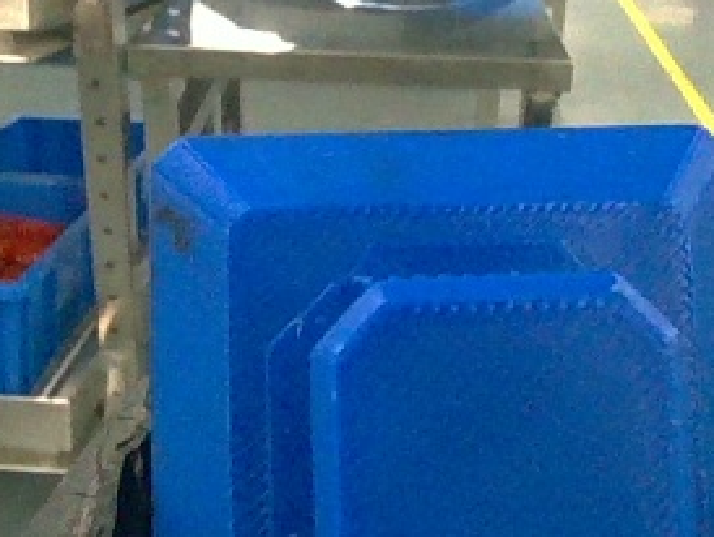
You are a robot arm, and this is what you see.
| measured depth of pixel x=501, y=40 | 52 inches. |
| pixel x=540, y=58 distance from viewpoint | 50 inches. |
| which farther pixel x=436, y=493 vs pixel x=186, y=14 | Pixel x=186, y=14. |
| pixel x=105, y=493 range from camera | 3 inches. |
| depth of pixel x=545, y=186 | 3 inches. |
